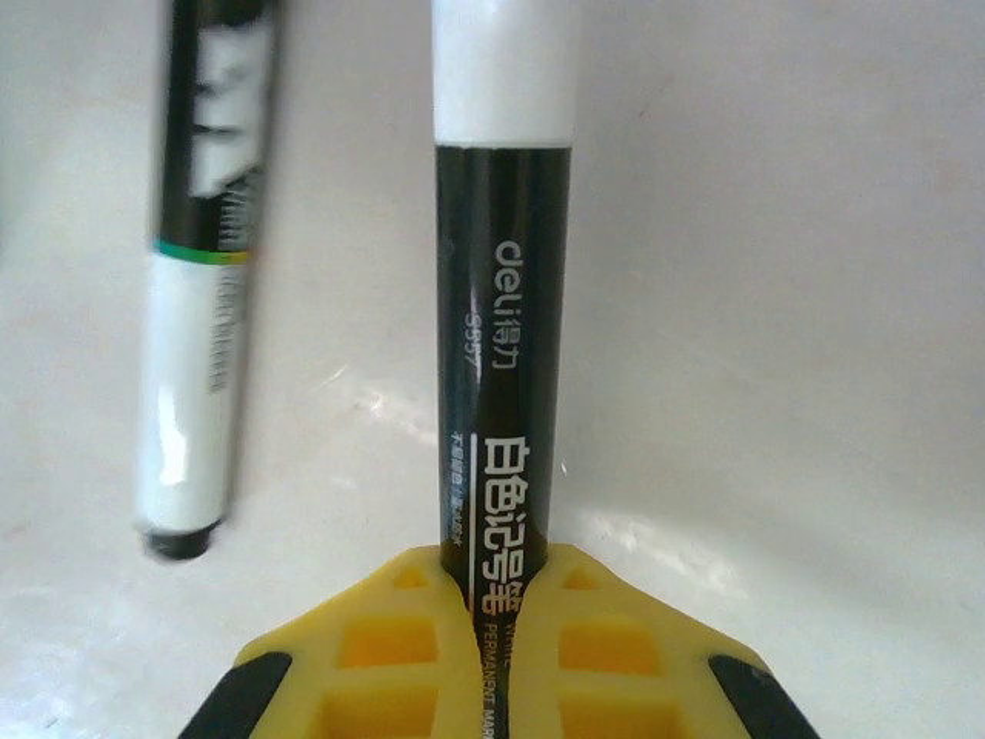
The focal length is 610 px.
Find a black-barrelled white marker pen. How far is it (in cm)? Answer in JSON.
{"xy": [504, 53], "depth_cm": 5.8}
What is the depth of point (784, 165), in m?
0.086
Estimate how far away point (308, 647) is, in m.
0.064
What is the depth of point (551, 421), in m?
0.076
